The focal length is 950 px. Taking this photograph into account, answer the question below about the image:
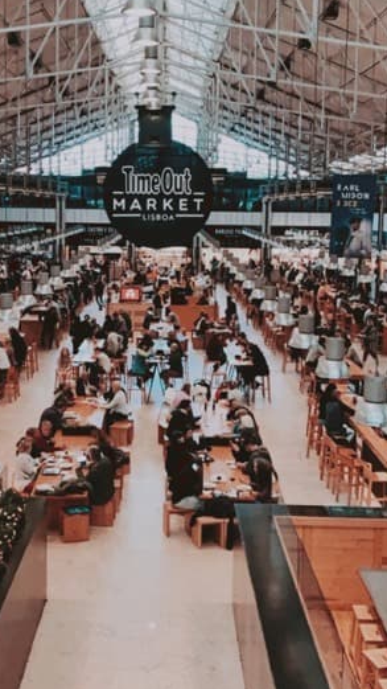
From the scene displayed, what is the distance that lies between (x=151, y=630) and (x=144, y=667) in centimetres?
67

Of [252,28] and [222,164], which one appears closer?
[252,28]

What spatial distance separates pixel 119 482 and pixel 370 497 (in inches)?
127

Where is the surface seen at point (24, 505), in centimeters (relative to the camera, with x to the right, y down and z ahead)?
(-166, 158, 929)

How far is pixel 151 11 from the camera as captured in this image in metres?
8.66

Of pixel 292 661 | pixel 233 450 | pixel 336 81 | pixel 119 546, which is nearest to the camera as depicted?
pixel 292 661

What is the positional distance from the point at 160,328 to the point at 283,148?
74.7 ft

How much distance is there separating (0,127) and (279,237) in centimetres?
1472

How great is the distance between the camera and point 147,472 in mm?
13913

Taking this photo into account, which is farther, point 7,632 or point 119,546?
point 119,546

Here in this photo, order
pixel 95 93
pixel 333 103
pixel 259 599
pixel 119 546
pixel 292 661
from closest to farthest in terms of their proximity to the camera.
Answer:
pixel 292 661 < pixel 259 599 < pixel 119 546 < pixel 333 103 < pixel 95 93

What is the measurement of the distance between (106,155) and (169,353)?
26833 millimetres

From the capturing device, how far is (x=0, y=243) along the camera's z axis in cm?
4305

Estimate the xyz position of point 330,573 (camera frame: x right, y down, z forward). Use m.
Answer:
(1.30, 2.16, 9.17)

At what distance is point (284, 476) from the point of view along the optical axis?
45.5ft

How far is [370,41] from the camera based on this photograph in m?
15.7

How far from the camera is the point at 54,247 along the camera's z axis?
4210cm

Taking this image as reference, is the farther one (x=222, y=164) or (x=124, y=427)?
(x=222, y=164)

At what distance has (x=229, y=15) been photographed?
2095cm

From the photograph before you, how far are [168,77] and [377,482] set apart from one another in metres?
22.4

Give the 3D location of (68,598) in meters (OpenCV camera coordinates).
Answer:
(-1.26, 2.54, 9.56)

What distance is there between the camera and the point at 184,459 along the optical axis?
11.6 m

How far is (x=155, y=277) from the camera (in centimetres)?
3755
